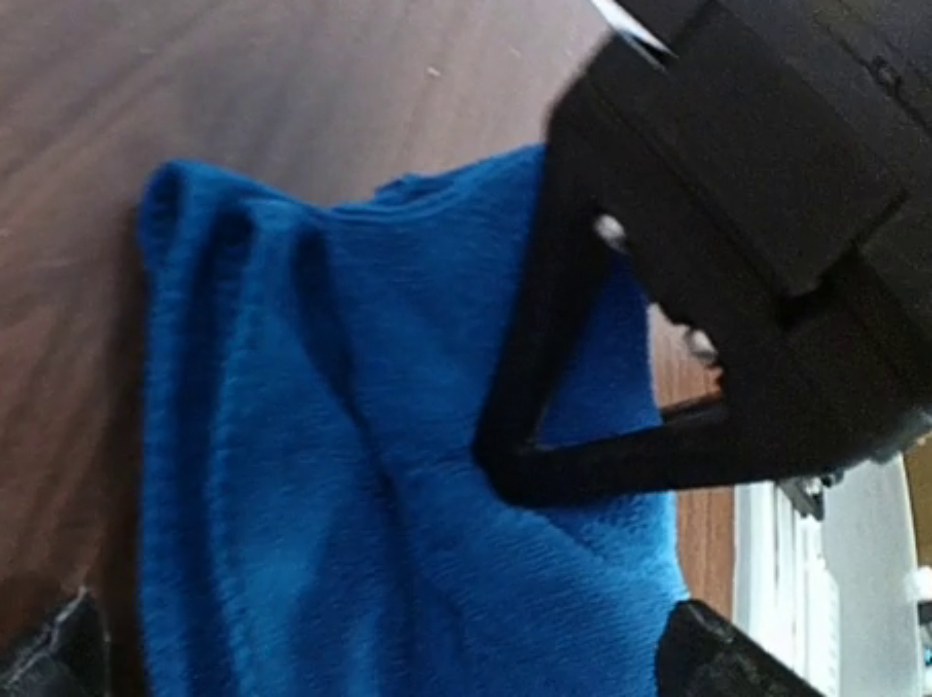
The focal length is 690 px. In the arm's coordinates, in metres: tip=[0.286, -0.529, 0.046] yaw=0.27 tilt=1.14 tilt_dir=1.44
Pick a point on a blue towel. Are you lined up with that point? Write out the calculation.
Blue towel: at (346, 603)
Spot straight below the gripper: (290, 652)
Offset right in the picture ≈ 0.011 m
Offset up in the picture ≈ 0.009 m
Picture right, in the arm's axes = (cos(yaw), sin(yaw)) = (cos(0.27), sin(0.27)) = (0.964, 0.267)
Picture up, in the arm's axes = (-sin(yaw), cos(yaw)) = (-0.267, 0.964)
Move = offset right · picture right + offset up · picture up = 0.011 · (0.964, 0.267) + 0.009 · (-0.267, 0.964) = (0.008, 0.012) m
Target = tip + move = (0.286, -0.529) + (0.008, 0.012) = (0.294, -0.517) m
Length of the move = √(0.008² + 0.012²) = 0.014 m
Lined up (within 0.02 m)? 0.014 < 0.02, so yes
